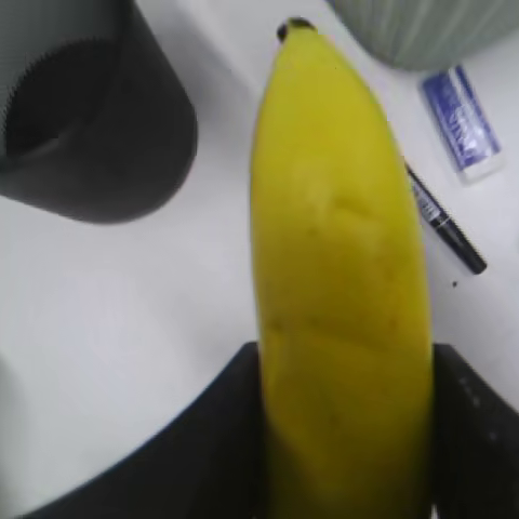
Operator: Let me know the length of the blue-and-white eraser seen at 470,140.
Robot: 4.9 cm
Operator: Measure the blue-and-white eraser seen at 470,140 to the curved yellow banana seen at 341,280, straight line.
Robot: 15.4 cm
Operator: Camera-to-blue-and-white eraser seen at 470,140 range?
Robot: 22.3 cm
